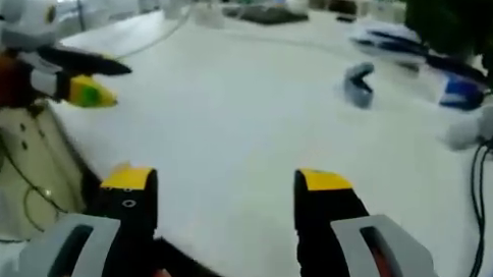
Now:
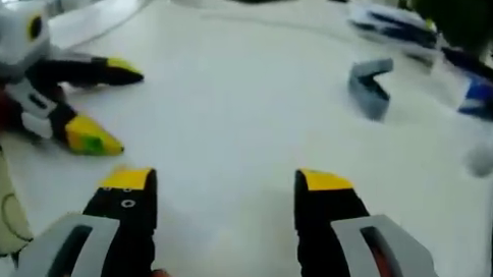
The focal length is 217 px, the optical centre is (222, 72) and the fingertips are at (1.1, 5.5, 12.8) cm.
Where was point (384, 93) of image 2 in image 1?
[369, 89]
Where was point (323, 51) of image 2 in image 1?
[326, 63]
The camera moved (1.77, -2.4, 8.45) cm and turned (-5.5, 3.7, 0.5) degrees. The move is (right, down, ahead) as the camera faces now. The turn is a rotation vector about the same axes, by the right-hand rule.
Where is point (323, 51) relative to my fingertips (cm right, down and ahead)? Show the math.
Same point in image 1: (326, 63)
Lens distortion: too large to triangulate
Depth ≈ 31.7 cm
Right of the camera ≈ 16.0 cm
Down from the camera ≈ -3.4 cm
Offset = (right, down, depth) − fingertips = (16.0, -3.4, 31.7) − (1.1, 5.5, 12.8) = (14.9, -8.9, 18.9) cm
Is that point where the fingertips would close? no
